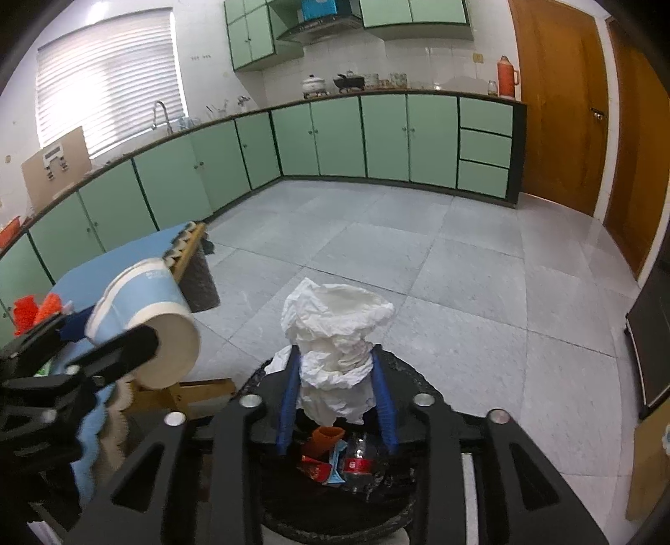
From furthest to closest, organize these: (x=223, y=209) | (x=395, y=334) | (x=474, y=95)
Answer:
(x=223, y=209) > (x=474, y=95) > (x=395, y=334)

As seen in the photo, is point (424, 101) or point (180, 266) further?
point (424, 101)

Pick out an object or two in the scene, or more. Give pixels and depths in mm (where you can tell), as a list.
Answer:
- cup (147,319): 105 mm
- crumpled white tissue wad (335,310): 110 mm
- red-label bottle (358,461)

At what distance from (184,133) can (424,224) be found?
175.9 centimetres

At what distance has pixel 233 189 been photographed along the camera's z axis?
1.949 meters

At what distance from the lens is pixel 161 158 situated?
130.5 centimetres

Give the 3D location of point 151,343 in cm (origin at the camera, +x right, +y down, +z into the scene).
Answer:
(-8.6, 2.7, 9.6)

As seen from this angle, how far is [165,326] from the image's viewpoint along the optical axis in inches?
4.38

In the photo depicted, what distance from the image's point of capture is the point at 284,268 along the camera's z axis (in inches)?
46.53

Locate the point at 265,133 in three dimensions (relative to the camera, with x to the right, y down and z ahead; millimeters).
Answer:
(-652, -1408, 2032)

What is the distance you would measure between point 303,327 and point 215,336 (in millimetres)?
920

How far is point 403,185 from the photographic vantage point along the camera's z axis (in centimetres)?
183.7

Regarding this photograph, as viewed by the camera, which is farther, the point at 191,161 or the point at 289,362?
the point at 191,161

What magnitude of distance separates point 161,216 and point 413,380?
193.2cm

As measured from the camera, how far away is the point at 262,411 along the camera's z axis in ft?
0.247

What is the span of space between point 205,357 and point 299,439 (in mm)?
554

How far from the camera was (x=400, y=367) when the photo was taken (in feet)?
0.330

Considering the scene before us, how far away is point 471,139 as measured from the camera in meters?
1.333
